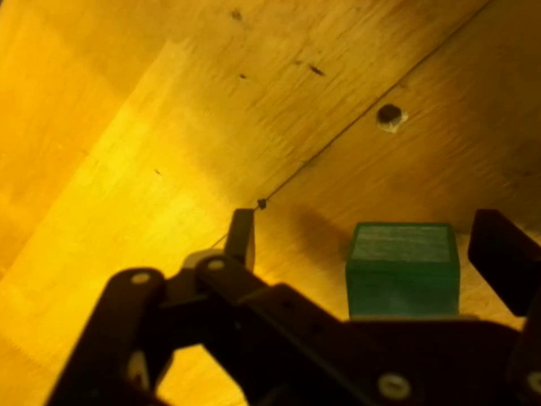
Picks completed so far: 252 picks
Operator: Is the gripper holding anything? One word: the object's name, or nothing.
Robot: Nothing
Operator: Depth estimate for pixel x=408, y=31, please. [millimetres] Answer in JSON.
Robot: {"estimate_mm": 156}
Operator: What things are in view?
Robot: A green block, a dark gripper and a wooden surface with a small hole are in view.
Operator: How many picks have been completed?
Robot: 252 picks have been completed so far.
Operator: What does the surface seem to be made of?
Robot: It seems to be made of wood.
